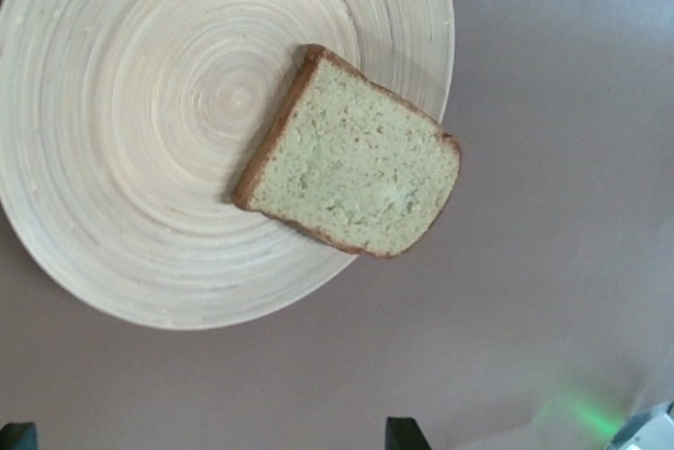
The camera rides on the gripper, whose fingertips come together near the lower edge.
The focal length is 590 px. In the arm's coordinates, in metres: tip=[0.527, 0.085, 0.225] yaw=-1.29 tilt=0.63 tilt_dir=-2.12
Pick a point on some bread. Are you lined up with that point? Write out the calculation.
Bread: pixel (353, 165)
Going straight down, the gripper lands at: (66, 154)
Offset right in the image: about 0.182 m
Offset up in the image: about -0.043 m
Image right, in the arm's axes = (cos(yaw), sin(yaw)) = (cos(-1.29), sin(-1.29)) = (0.277, -0.961)
Image up, in the arm's axes = (-sin(yaw), cos(yaw)) = (0.961, 0.277)
Move = offset right * image right + offset up * image up = 0.182 * (0.277, -0.961) + (-0.043) * (0.961, 0.277) = (0.009, -0.187) m
Goal = tip + move = (0.527, 0.085) + (0.009, -0.187) = (0.536, -0.102) m
Distance to move = sqrt(0.009^2 + (-0.187)^2) = 0.187 m
Lined up (within 0.02 m)? 0.187 >= 0.02, so no
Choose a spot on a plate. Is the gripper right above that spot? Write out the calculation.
Plate: pixel (164, 6)
Going straight down, the gripper lands at: (66, 154)
Offset right in the image: about 0.068 m
Offset up in the image: about 0.069 m
Image right, in the arm's axes = (cos(yaw), sin(yaw)) = (cos(-1.29), sin(-1.29)) = (0.277, -0.961)
Image up, in the arm's axes = (-sin(yaw), cos(yaw)) = (0.961, 0.277)
Move = offset right * image right + offset up * image up = 0.068 * (0.277, -0.961) + 0.069 * (0.961, 0.277) = (0.085, -0.046) m
Goal = tip + move = (0.527, 0.085) + (0.085, -0.046) = (0.612, 0.039) m
Distance to move = sqrt(0.085^2 + (-0.046)^2) = 0.097 m
Lined up (within 0.02 m)? 0.097 >= 0.02, so no
